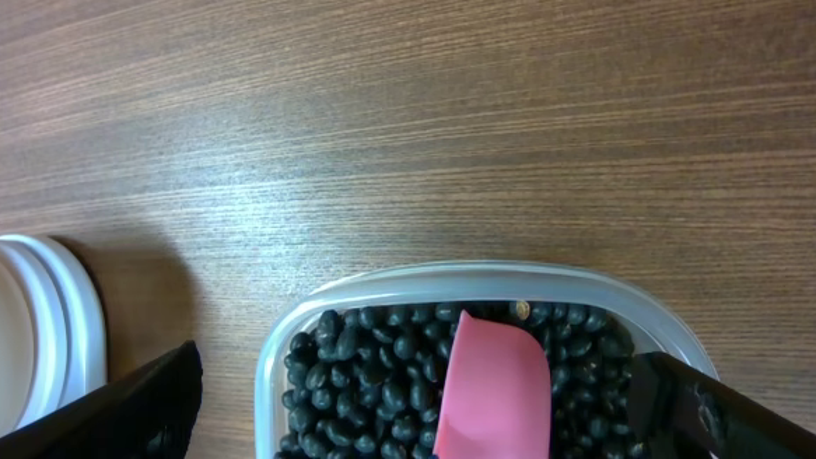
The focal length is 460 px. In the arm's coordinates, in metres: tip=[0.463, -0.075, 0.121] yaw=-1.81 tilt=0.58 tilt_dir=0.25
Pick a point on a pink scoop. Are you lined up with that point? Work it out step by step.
Pink scoop: pixel (497, 393)
Going straight down, the gripper lands at: (478, 320)
Offset right in the picture ≈ 0.008 m
Offset up in the picture ≈ -0.021 m
Picture right, in the arm's axes = (cos(yaw), sin(yaw)) = (cos(-1.81), sin(-1.81)) = (-0.237, -0.972)
Picture up, in the arm's axes = (-sin(yaw), cos(yaw)) = (0.972, -0.237)
Move = offset right × picture right + offset up × picture up = 0.008 × (-0.237, -0.972) + (-0.021) × (0.972, -0.237) = (-0.022, -0.003) m
New position = tip + move = (0.463, -0.075) + (-0.022, -0.003) = (0.441, -0.078) m
Length of the move = √((-0.022)² + (-0.003)²) = 0.022 m
Lined up (within 0.02 m)? 0.022 ≥ 0.02, so no
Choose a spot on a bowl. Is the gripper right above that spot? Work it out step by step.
Bowl: pixel (447, 281)
Going straight down, the gripper lands at: (478, 320)
Offset right in the picture ≈ -0.010 m
Offset up in the picture ≈ 0.013 m
Picture right, in the arm's axes = (cos(yaw), sin(yaw)) = (cos(-1.81), sin(-1.81)) = (-0.237, -0.972)
Picture up, in the arm's axes = (-sin(yaw), cos(yaw)) = (0.972, -0.237)
Move = offset right × picture right + offset up × picture up = -0.010 × (-0.237, -0.972) + 0.013 × (0.972, -0.237) = (0.015, 0.007) m
New position = tip + move = (0.463, -0.075) + (0.015, 0.007) = (0.478, -0.068) m
Length of the move = √(0.015² + 0.007²) = 0.017 m
Lined up (within 0.02 m)? 0.017 < 0.02, so yes
